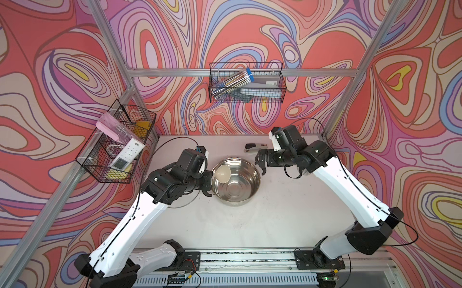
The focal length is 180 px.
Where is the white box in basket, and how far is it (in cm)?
(266, 86), 90.0 cm
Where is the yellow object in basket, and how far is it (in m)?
(141, 128), 0.790 m
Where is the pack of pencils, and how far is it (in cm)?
(245, 77), 79.1 cm
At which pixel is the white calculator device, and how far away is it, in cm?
(122, 161), 70.2 cm
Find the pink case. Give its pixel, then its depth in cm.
(120, 131), 73.4 cm
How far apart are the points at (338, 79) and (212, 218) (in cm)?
99.9
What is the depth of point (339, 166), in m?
0.458
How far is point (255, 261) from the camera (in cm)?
76.0
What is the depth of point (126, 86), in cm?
92.8
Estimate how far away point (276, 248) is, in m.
0.799
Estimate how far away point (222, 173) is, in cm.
86.5
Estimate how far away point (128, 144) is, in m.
0.686
